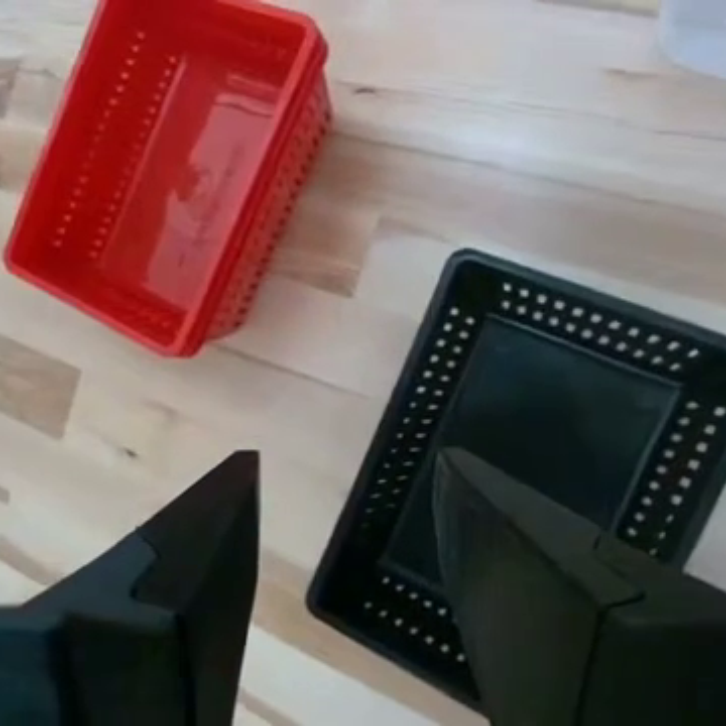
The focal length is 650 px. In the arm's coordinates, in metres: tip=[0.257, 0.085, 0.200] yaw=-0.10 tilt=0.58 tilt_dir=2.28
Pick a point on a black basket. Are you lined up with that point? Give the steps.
Black basket: at (539, 454)
Where the gripper would land: (495, 417)
Gap right in the picture ≈ 0.019 m
Gap up in the picture ≈ -0.017 m
Picture right, in the arm's axes = (cos(yaw), sin(yaw)) = (cos(-0.10), sin(-0.10)) = (0.995, -0.100)
Picture up, in the arm's axes = (-sin(yaw), cos(yaw)) = (0.100, 0.995)
Move = gap right × picture right + gap up × picture up = 0.019 × (0.995, -0.100) + (-0.017) × (0.100, 0.995) = (0.017, -0.019) m
Goal = tip + move = (0.257, 0.085) + (0.017, -0.019) = (0.274, 0.066) m
Length of the move = √(0.017² + (-0.019)²) = 0.025 m
Lined up (within 0.02 m)? 0.025 ≥ 0.02, so no
